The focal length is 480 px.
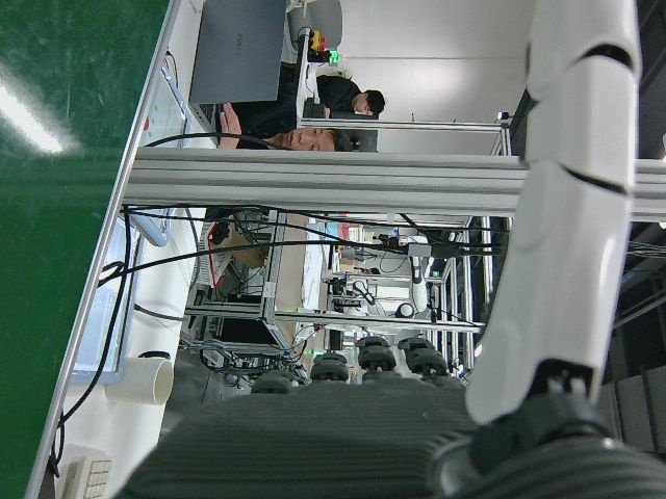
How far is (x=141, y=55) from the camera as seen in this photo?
16.05 inches

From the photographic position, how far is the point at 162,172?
0.54 m

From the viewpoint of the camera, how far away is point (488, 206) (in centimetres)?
51.3

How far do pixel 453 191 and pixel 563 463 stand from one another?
463 mm

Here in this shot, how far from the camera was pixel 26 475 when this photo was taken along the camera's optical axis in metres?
0.29

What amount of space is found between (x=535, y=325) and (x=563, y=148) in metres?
0.04

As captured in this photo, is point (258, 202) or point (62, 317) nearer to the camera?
point (62, 317)

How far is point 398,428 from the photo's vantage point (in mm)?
99

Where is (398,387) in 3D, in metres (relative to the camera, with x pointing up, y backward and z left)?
(-0.033, -0.120, -0.016)

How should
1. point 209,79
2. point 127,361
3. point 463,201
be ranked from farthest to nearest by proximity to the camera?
point 209,79
point 127,361
point 463,201

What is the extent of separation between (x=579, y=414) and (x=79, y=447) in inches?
34.70

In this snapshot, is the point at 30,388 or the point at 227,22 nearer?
the point at 30,388

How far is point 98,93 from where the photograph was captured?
348 millimetres

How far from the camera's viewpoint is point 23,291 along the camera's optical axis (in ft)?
0.92

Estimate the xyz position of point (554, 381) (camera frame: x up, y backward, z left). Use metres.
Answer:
(-0.023, -0.086, -0.039)

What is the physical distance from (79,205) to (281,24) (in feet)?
3.42

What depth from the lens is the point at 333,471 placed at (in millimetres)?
89

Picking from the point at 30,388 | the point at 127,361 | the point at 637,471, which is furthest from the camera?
the point at 127,361

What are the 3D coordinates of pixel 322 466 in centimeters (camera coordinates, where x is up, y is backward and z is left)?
(-4.0, -8.9, 0.2)

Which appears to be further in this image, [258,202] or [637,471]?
[258,202]

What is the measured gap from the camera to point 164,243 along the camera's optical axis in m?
0.88

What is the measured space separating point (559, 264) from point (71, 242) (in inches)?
12.66

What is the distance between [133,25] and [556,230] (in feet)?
1.34
